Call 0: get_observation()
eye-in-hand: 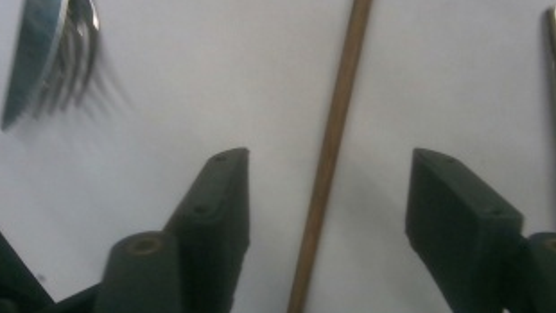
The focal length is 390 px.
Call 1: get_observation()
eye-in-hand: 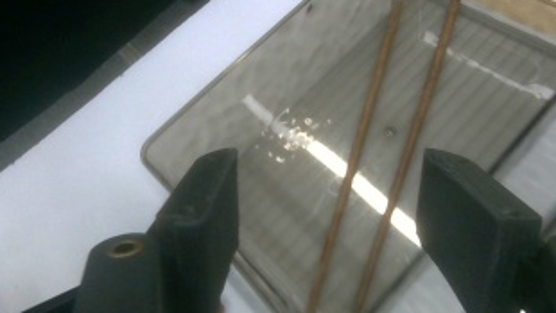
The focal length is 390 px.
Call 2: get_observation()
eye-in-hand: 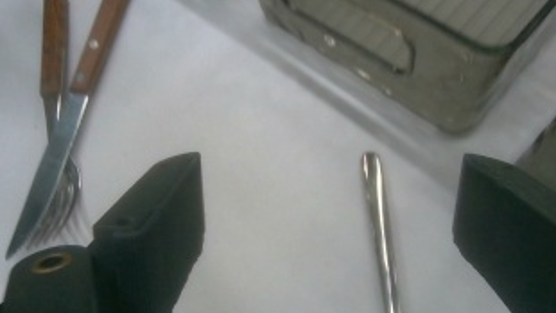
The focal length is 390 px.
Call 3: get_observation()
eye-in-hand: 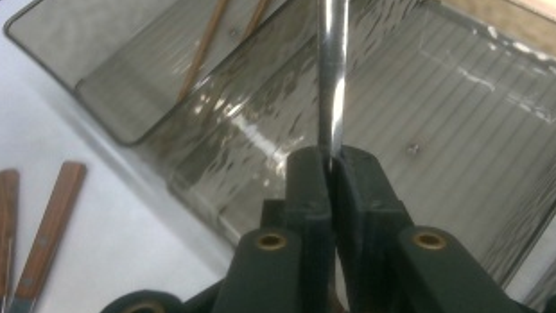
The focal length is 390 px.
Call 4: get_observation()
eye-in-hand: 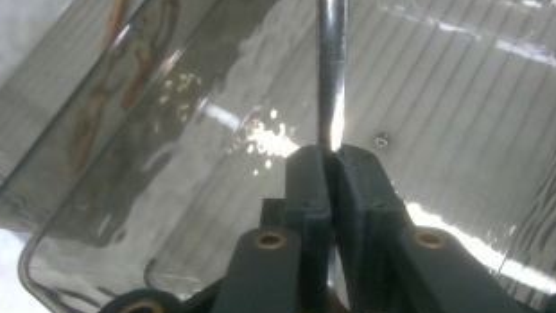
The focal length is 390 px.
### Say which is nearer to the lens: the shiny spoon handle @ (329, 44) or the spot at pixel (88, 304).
The closer one is the shiny spoon handle @ (329, 44).

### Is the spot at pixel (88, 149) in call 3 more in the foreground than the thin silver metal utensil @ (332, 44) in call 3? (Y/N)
N

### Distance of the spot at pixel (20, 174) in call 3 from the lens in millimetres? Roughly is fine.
It's about 312 millimeters away.

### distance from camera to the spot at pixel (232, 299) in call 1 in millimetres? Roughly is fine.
I'd say 254 millimeters.

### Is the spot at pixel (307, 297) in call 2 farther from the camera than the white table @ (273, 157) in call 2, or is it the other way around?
the white table @ (273, 157) in call 2

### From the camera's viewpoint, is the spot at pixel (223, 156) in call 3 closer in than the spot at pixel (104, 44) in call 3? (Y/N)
Y

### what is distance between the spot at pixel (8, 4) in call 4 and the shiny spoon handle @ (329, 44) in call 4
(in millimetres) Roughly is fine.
That's roughly 276 millimeters.

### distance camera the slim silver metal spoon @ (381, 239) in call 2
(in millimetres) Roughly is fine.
Somewhere near 187 millimeters.

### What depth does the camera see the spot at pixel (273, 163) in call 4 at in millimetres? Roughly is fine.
Looks like 213 millimeters.

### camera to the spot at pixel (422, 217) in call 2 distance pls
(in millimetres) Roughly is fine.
Roughly 187 millimeters from the viewpoint.

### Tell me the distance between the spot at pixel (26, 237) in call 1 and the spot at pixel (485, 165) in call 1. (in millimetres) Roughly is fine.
I get 349 millimeters.

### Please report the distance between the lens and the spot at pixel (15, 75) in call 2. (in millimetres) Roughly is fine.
It's roughly 291 millimeters from the lens.

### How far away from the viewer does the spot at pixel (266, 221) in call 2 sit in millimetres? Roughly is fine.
It's about 206 millimeters away.

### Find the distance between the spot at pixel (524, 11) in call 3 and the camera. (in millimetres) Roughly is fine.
The spot at pixel (524, 11) in call 3 sits about 273 millimeters away.

